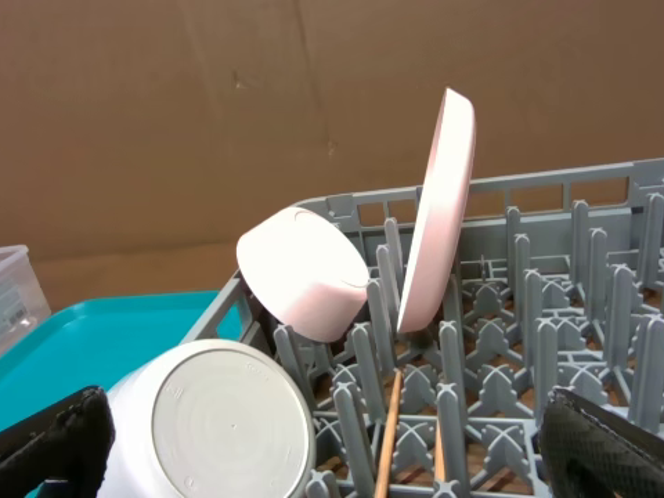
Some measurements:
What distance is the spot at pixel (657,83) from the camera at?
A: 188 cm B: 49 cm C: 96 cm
B
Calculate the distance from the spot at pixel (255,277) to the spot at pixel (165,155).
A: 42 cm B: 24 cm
A
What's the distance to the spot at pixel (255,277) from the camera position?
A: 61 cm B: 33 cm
B
